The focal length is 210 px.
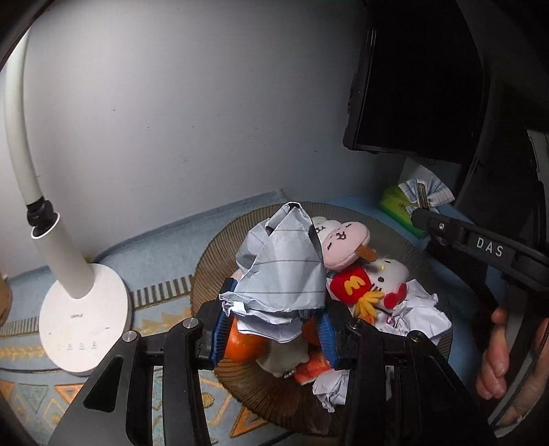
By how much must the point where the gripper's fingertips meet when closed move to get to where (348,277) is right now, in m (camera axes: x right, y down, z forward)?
(0.074, 0.012, 0.061)

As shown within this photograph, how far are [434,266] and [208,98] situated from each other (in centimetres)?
48.0

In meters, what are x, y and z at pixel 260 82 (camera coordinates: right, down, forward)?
(-0.015, -0.196, 0.233)

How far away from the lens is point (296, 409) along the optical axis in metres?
0.121

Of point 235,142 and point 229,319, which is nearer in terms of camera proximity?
point 229,319

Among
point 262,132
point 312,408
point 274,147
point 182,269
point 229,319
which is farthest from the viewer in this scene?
point 274,147

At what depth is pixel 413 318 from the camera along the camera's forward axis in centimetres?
13.0

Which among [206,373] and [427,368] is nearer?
[427,368]

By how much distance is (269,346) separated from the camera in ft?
0.499

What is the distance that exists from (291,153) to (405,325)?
0.962 feet

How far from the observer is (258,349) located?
14.4 centimetres

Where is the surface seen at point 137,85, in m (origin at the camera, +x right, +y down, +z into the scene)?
(-0.152, -0.161, 0.159)

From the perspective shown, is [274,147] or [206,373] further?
[274,147]

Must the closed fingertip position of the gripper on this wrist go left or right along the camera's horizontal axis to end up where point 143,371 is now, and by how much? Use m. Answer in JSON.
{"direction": "left", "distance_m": 0.048}

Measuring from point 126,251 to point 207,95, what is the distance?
9.59 inches

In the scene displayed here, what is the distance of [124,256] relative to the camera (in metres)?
0.253

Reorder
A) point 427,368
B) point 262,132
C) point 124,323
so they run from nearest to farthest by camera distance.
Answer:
point 427,368 → point 124,323 → point 262,132

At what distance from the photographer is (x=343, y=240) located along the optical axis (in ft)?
0.603

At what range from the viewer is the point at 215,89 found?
8.34 inches

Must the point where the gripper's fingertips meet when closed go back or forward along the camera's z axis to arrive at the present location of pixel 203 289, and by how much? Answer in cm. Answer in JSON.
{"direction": "forward", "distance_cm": 4.4}

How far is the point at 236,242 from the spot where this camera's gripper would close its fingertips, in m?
0.111

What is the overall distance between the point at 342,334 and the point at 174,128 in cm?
26.3

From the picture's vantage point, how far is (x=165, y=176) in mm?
246

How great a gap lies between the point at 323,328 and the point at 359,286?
122 millimetres

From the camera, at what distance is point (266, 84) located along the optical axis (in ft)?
0.785

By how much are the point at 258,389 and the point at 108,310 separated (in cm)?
18.4

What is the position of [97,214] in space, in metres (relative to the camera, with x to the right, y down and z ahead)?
(-0.238, -0.019, 0.215)
